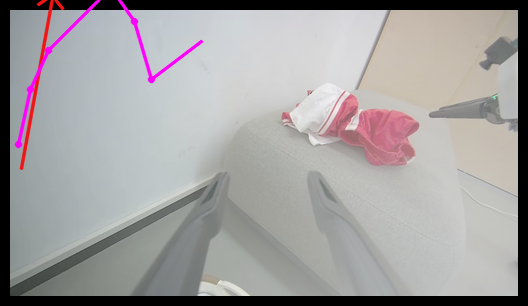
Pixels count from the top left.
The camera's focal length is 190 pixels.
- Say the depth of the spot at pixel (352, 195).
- Depth: 36.7 centimeters.
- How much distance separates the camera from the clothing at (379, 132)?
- Approximately 38.9 centimeters.
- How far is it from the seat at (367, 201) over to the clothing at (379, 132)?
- That's roughly 14.3 centimeters.
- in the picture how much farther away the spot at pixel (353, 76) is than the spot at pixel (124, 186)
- 89.7 centimeters, approximately.
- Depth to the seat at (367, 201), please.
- It's about 35.6 centimeters away.
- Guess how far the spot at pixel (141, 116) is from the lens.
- 42.0 centimeters, roughly.
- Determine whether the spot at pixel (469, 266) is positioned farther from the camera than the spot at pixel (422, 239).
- Yes
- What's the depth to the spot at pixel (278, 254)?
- 58.4 centimeters.
